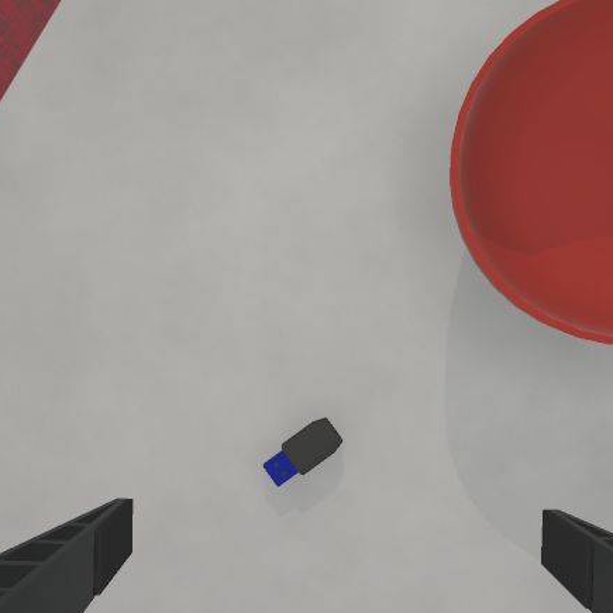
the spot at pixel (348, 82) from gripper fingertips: 19.6cm
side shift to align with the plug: left: 0.9cm
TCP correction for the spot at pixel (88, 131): left: 11.0cm, then up: 14.6cm
